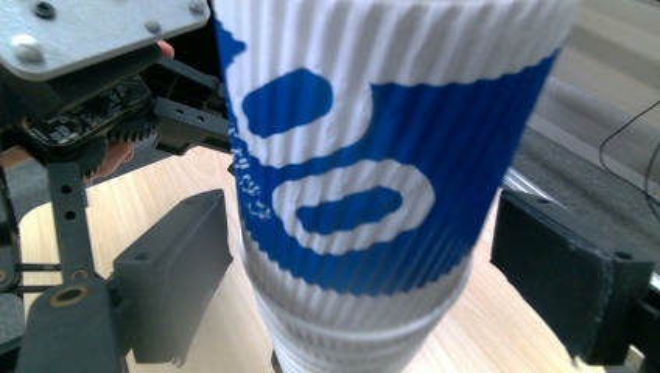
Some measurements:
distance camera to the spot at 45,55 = 4 inches.
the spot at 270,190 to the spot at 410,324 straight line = 2 inches.
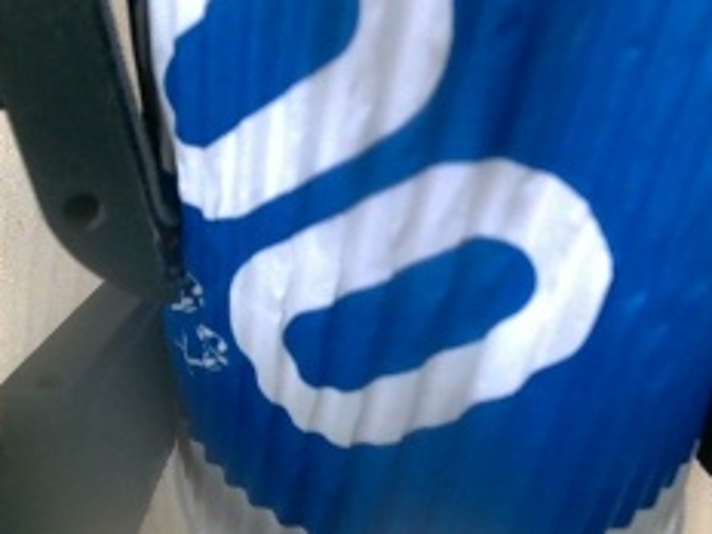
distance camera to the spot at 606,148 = 2 inches.
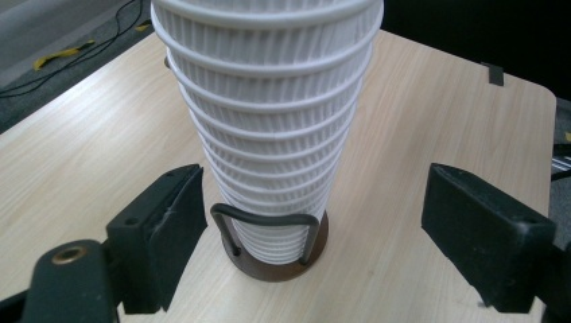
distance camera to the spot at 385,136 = 15 inches.
